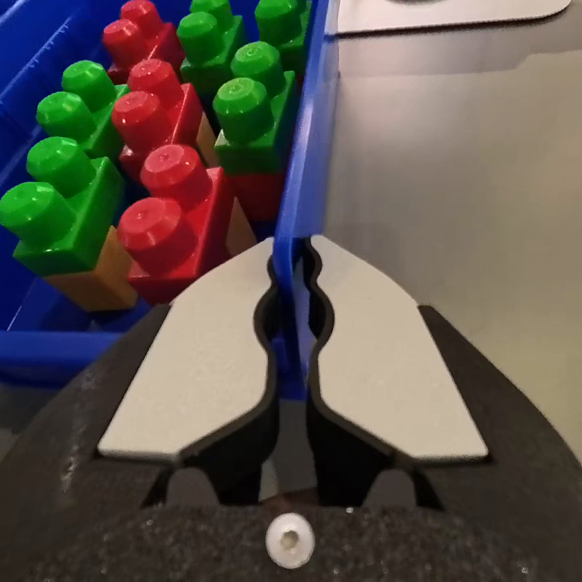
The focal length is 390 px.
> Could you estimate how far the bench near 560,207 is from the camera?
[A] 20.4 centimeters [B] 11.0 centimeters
A
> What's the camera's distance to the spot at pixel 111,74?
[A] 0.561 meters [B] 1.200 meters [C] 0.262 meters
C
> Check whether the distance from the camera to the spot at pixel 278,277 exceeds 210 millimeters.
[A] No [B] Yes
A
